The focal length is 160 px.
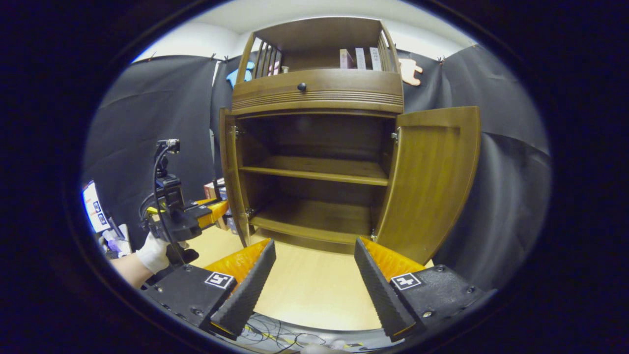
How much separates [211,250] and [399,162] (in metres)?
0.849

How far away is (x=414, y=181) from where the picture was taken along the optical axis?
28.1 centimetres

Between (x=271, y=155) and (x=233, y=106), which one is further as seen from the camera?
(x=271, y=155)

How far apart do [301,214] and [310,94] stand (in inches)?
23.31

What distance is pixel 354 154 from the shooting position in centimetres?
80.0

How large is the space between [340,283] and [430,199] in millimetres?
449

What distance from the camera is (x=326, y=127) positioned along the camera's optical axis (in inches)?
30.74

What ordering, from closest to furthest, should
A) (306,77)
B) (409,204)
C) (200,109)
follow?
(409,204) < (306,77) < (200,109)

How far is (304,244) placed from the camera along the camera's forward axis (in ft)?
2.150

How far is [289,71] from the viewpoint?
74.1cm

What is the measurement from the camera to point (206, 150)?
938 mm

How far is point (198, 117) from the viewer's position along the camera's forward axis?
2.625 ft

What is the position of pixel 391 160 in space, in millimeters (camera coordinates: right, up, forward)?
(229, 71, 435)

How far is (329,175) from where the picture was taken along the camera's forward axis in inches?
19.23

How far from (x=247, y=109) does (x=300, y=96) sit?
19.4 cm

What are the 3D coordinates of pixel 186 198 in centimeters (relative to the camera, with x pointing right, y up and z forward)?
(-89.2, -13.7, 80.0)

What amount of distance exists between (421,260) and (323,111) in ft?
1.555

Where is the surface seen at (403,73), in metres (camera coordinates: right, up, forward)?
(0.602, 0.832, 0.703)

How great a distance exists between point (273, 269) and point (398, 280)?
0.582m

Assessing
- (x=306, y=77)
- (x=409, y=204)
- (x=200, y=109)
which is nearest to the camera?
(x=409, y=204)

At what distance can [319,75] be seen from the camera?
1.221 feet

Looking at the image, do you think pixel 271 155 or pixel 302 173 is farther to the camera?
pixel 271 155
